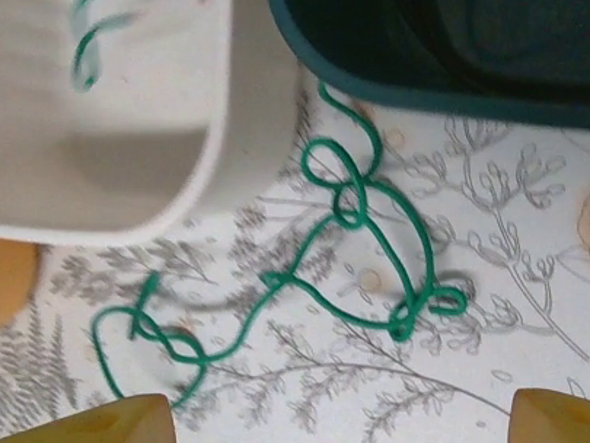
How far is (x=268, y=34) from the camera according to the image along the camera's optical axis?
19.5 centimetres

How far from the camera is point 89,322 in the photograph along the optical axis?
299 millimetres

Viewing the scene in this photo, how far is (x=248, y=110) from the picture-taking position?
18.5 centimetres

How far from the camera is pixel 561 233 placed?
7.20 inches

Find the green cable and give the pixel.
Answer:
[348,203]

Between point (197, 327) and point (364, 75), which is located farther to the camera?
point (197, 327)

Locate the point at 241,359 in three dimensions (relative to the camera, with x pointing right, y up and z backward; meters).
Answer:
(-0.023, -0.060, -0.251)

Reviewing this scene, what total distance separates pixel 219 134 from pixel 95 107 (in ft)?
0.469

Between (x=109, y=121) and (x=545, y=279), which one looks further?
(x=109, y=121)

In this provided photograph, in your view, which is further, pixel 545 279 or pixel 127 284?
pixel 127 284

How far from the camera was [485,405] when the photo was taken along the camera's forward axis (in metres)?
0.197

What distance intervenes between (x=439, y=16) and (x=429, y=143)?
0.045m

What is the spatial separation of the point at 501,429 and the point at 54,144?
0.789ft

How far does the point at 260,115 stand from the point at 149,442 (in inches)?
5.05

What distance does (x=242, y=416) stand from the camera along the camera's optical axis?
25.1 cm

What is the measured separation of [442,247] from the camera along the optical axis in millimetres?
204

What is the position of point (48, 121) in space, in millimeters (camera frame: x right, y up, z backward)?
(-122, 50, -290)

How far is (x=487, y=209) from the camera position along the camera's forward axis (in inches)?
7.68
